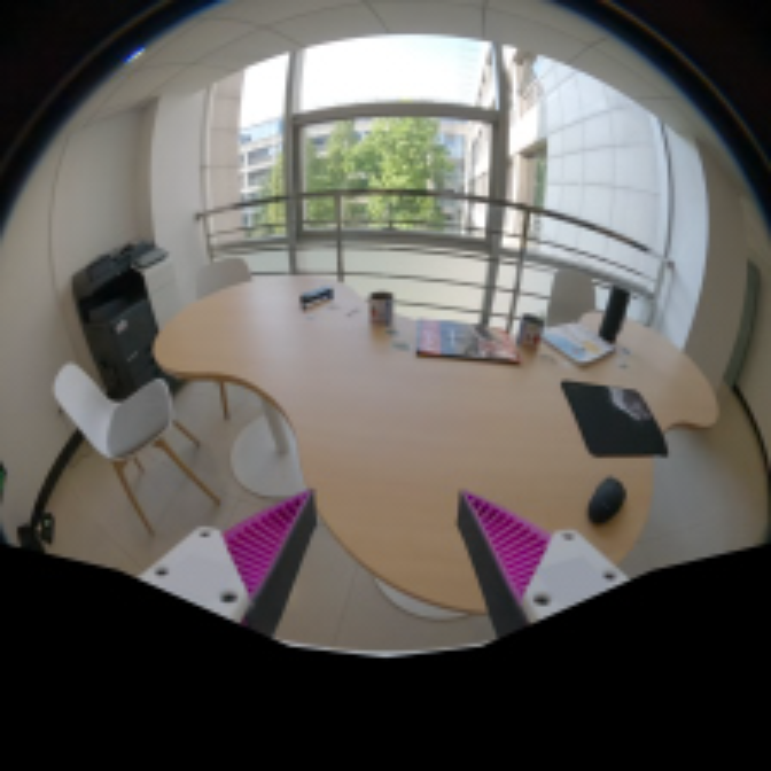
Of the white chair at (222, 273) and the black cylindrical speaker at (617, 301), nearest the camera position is the black cylindrical speaker.
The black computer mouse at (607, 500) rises 1.8 inches from the table.
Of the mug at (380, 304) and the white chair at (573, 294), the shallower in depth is the mug.
